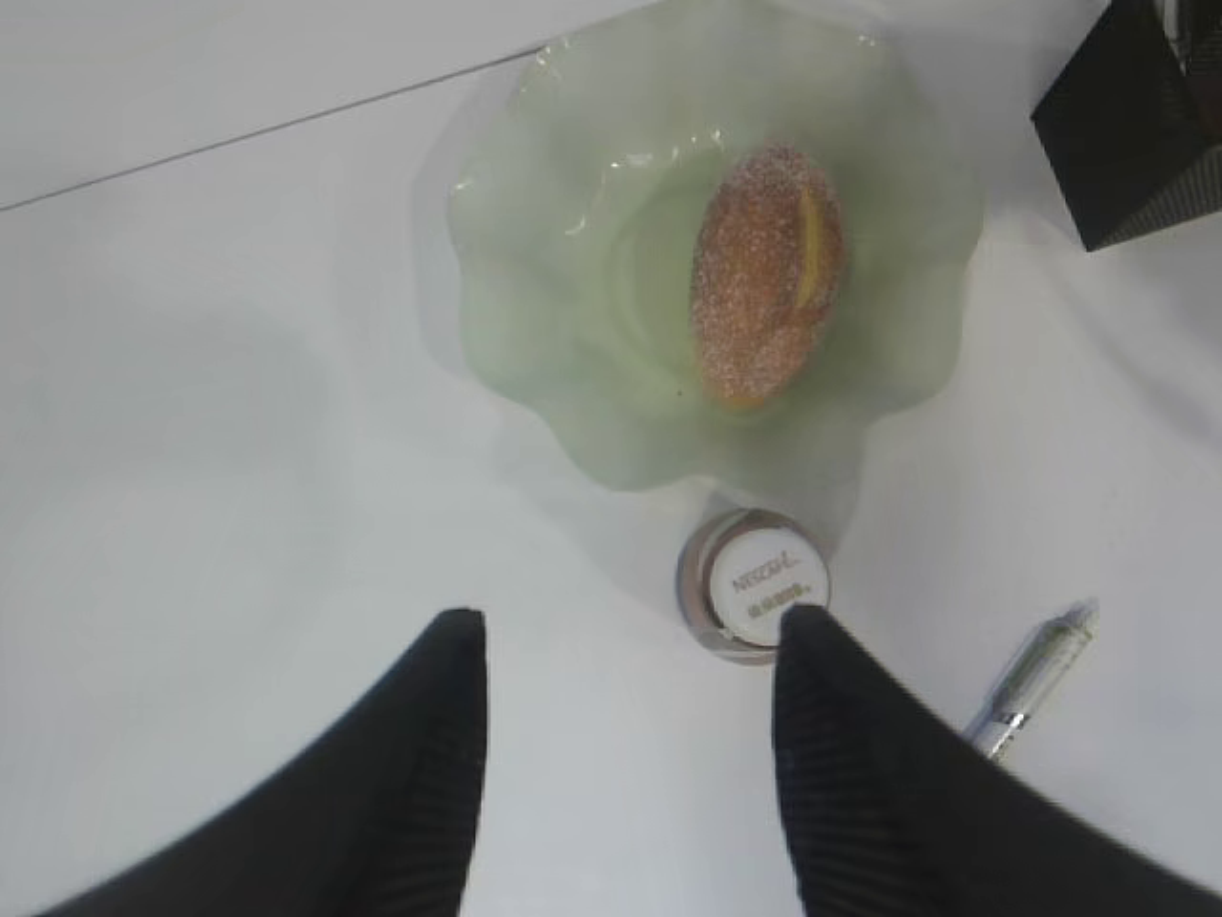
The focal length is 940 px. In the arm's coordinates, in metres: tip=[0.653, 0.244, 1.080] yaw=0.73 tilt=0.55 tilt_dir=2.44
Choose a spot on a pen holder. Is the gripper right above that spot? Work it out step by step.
Pen holder: at (1127, 119)
Going straight down, the gripper lands at: (674, 618)
Offset right in the picture ≈ 0.175 m
Offset up in the picture ≈ 0.195 m
Picture right, in the arm's axes = (cos(yaw), sin(yaw)) = (cos(0.73), sin(0.73)) = (0.745, 0.667)
Picture up, in the arm's axes = (-sin(yaw), cos(yaw)) = (-0.667, 0.745)
Move = offset right × picture right + offset up × picture up = 0.175 × (0.745, 0.667) + 0.195 × (-0.667, 0.745) = (0.000, 0.262) m
Goal = tip + move = (0.653, 0.244) + (0.000, 0.262) = (0.653, 0.506) m
Length of the move = √(0.000² + 0.262²) = 0.262 m
Lined up (within 0.02 m)? 0.262 ≥ 0.02, so no
